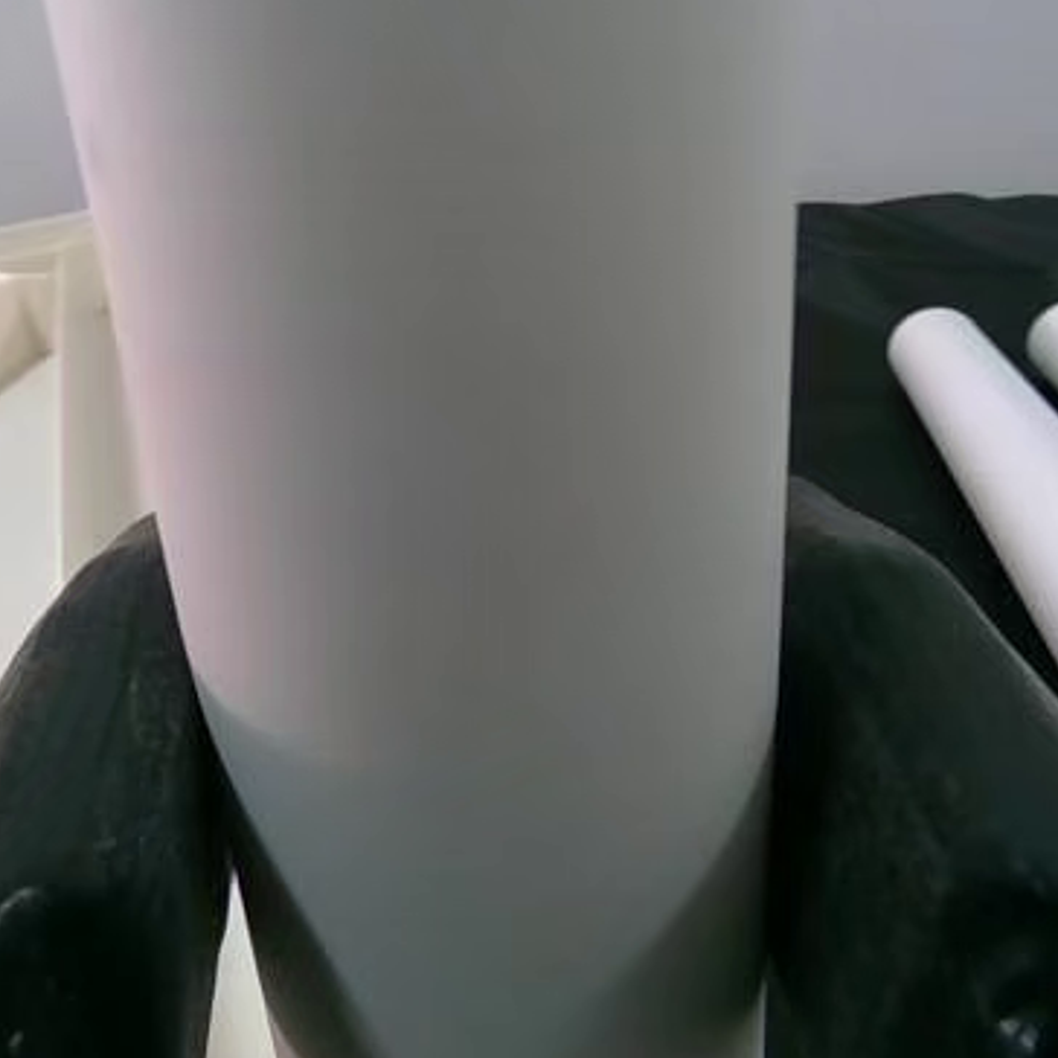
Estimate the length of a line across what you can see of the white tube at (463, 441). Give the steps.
Actual size ≈ 3.4 cm
Endpoints: (140, 441), (783, 441)
Apparent size = 783 − 140 = 643 px
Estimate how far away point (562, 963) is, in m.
0.064
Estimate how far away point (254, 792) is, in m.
0.067
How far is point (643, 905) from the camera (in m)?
0.065
